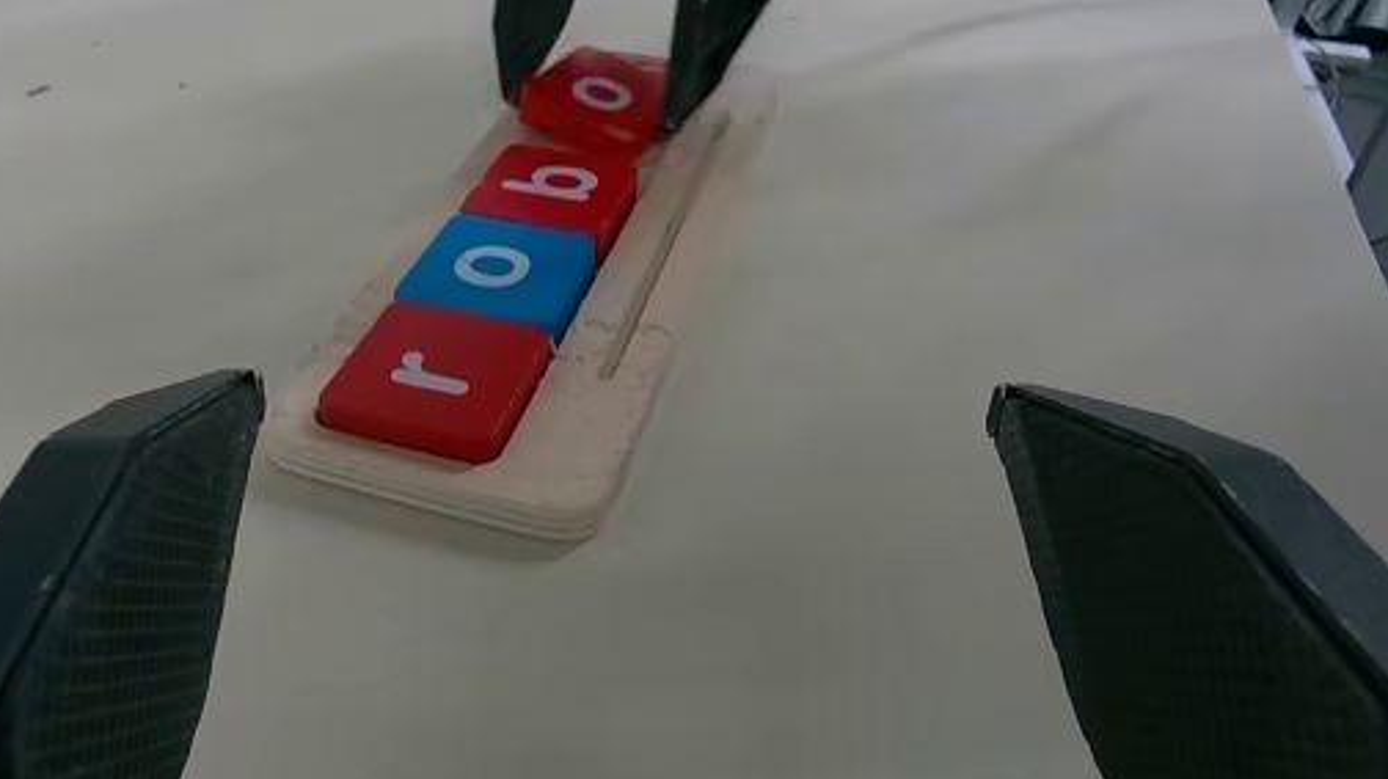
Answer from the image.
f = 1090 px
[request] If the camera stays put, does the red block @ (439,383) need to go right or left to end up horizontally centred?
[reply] right
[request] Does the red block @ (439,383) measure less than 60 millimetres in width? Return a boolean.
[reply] true
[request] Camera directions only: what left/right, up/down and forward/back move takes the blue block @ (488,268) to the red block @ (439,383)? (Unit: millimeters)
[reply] 7 millimetres left / 22 millimetres down / 27 millimetres back
